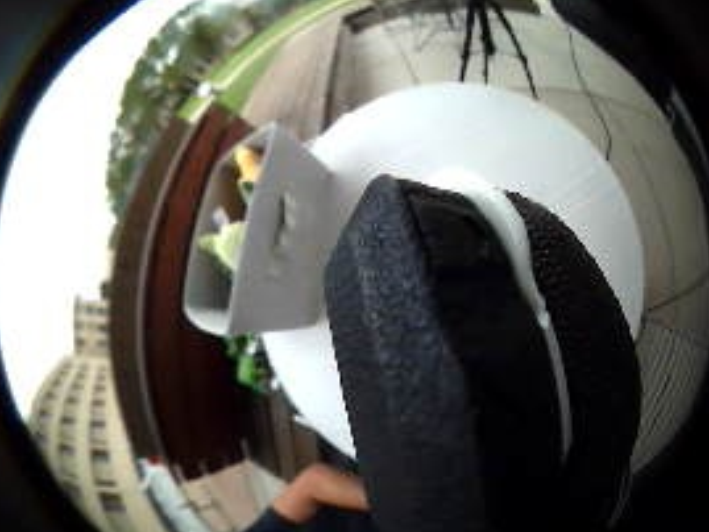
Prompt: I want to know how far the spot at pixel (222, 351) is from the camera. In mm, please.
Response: about 972 millimetres

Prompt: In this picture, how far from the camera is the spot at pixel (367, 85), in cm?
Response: about 135.0 centimetres

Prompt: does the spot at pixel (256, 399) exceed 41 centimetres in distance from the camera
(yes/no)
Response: yes

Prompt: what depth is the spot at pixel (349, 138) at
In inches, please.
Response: about 15.5 inches

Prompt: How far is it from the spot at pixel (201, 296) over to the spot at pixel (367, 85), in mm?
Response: about 1939 millimetres

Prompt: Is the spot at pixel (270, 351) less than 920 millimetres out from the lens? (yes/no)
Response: yes

